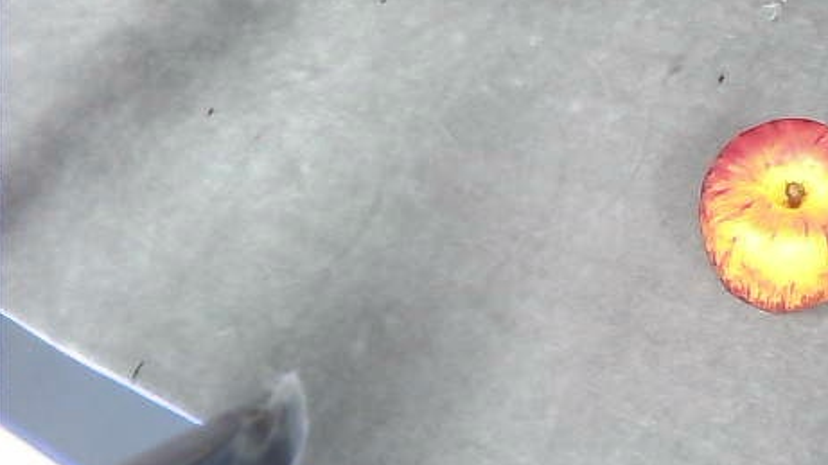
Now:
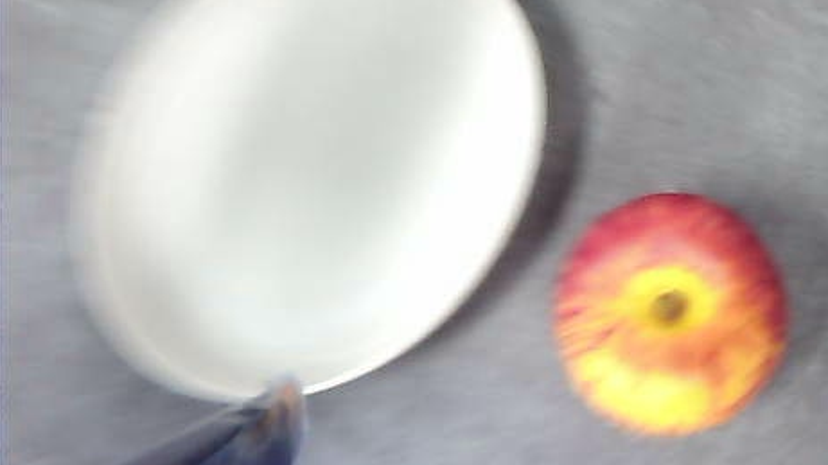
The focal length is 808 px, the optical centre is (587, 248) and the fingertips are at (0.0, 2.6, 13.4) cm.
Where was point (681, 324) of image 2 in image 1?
[802, 205]
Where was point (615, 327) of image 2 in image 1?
[751, 202]
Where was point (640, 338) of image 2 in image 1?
[770, 211]
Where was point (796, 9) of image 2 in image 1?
out of view
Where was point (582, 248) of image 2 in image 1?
[730, 148]
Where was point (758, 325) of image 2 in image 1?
out of view
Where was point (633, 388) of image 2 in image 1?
[761, 246]
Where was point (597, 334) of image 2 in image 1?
[737, 207]
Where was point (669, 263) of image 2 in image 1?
[795, 161]
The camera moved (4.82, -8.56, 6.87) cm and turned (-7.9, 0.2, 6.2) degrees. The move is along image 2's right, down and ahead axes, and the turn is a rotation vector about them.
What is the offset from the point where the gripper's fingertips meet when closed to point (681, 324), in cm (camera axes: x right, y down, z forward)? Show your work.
In image 1: (802, 205)
Lens distortion: small
Without the rotation = (802, 205) rotated by (7.9, -0.2, -6.2) degrees = (791, 69)
Disparity in y = 69 - 324 = -255 px
Pixels from centre = 69 - 248 = -179 px
Depth = (focal length * move down - pixels from centre * move ahead) / disparity = (808 * (-8.56) - (-179) * 6.87) / (-255) = (-6916.48 - (-1229.73)) / (-255) = -5686.75 / (-255) = 22.3 cm
Right of the camera = (x - centre x) * depth / focal length = (681 - 587) * 22.3 / 808 = 2.6 cm
Down from the camera = (y - centre y) * depth / focal length = (324 - 248) * 22.3 / 808 = 2.1 cm
From the fingertips = (right, down, depth) - fingertips = (2.6, 2.1, 22.3) - (0.0, 2.6, 13.4) = (2.6, -0.5, 8.9) cm
Would closing now pinch that exact spot? no
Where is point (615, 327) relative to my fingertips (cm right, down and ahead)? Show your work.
In image 1: (751, 202)
Lens distortion: small
Without the rotation = (751, 202) rotated by (7.9, -0.2, -6.2) degrees = (739, 71)
Disparity in y = 71 - 327 = -256 px
Pixels from centre = 71 - 248 = -177 px
Depth = (focal length * move down - pixels from centre * move ahead) / disparity = (808 * (-8.56) - (-177) * 6.87) / (-256) = (-6916.48 - (-1215.99)) / (-256) = -5700.49 / (-256) = 22.3 cm
Right of the camera = (x - centre x) * depth / focal length = (615 - 587) * 22.3 / 808 = 0.8 cm
Down from the camera = (y - centre y) * depth / focal length = (327 - 248) * 22.3 / 808 = 2.2 cm
From the fingertips = (right, down, depth) - fingertips = (0.8, 2.2, 22.3) - (0.0, 2.6, 13.4) = (0.8, -0.4, 8.9) cm
Would closing now pinch that exact spot? no
